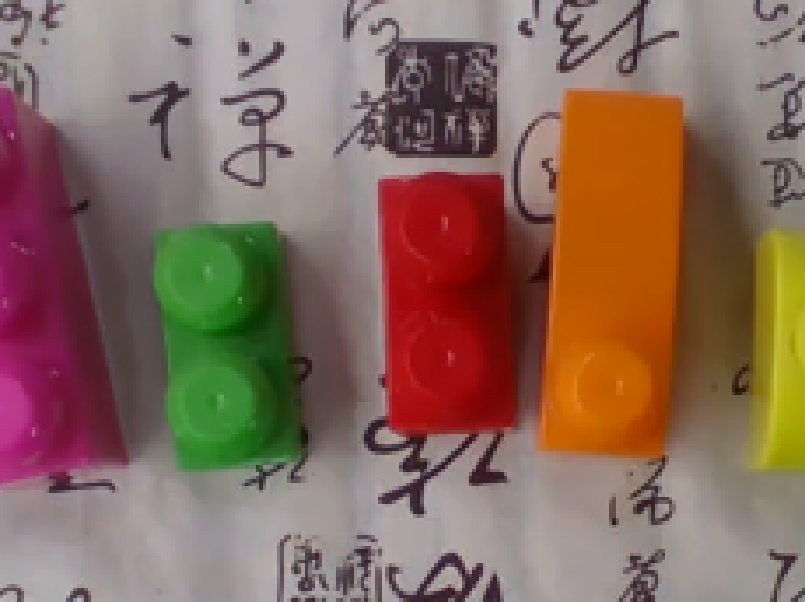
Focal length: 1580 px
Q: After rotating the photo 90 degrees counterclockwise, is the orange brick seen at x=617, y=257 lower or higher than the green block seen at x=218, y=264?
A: Higher
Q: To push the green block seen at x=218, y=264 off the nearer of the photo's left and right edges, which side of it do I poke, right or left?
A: Right
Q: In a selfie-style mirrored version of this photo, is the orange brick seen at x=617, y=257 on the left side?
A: Yes
